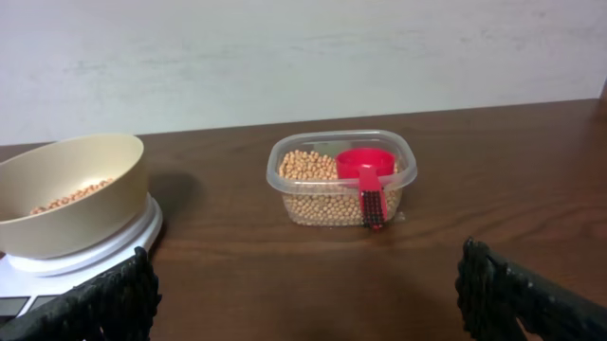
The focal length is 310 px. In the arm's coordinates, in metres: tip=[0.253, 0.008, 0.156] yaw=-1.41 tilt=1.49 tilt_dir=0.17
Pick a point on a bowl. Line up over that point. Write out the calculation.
Bowl: at (68, 165)
Where the gripper would land: below the image
Offset right in the image ~ -0.296 m
Offset up in the image ~ 0.263 m
Image right, in the arm's axes = (cos(yaw), sin(yaw)) = (cos(-1.41), sin(-1.41)) = (0.160, -0.987)
Image up, in the arm's axes = (-sin(yaw), cos(yaw)) = (0.987, 0.160)
Move = offset right * image right + offset up * image up = -0.296 * (0.160, -0.987) + 0.263 * (0.987, 0.160) = (0.212, 0.334) m
Target = tip + move = (0.253, 0.008) + (0.212, 0.334) = (0.465, 0.342) m
Distance to move = sqrt(0.212**2 + 0.334**2) = 0.396 m
Lined up before the move (within 0.02 m)? 0.396 >= 0.02, so no
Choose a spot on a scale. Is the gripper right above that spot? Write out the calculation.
Scale: at (36, 279)
Where the gripper would land: below the image
Offset right in the image ~ -0.273 m
Offset up in the image ~ 0.140 m
Image right, in the arm's axes = (cos(yaw), sin(yaw)) = (cos(-1.41), sin(-1.41)) = (0.160, -0.987)
Image up, in the arm's axes = (-sin(yaw), cos(yaw)) = (0.987, 0.160)
Move = offset right * image right + offset up * image up = -0.273 * (0.160, -0.987) + 0.140 * (0.987, 0.160) = (0.095, 0.292) m
Target = tip + move = (0.253, 0.008) + (0.095, 0.292) = (0.348, 0.300) m
Distance to move = sqrt(0.095**2 + 0.292**2) = 0.307 m
Lined up (within 0.02 m)? 0.307 >= 0.02, so no
